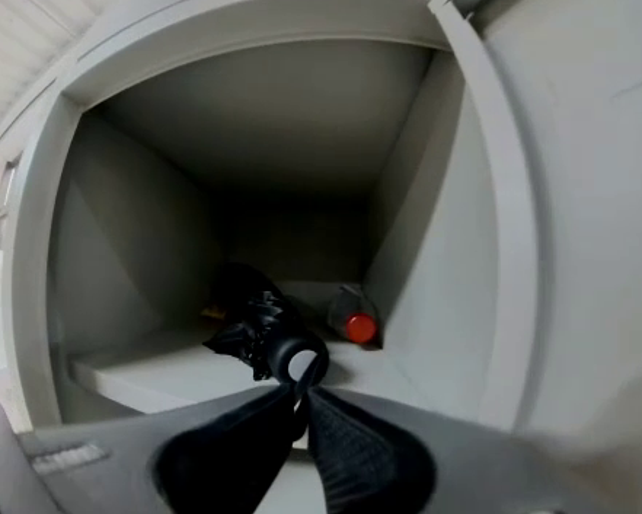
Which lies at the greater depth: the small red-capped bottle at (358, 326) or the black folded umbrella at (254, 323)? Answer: The small red-capped bottle.
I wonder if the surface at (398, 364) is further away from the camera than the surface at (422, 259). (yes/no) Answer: Yes.
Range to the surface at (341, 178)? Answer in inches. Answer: Around 12.4 in.
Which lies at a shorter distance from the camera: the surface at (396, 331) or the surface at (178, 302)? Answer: The surface at (396, 331).
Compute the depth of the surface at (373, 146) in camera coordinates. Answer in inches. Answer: Around 9.2 in.
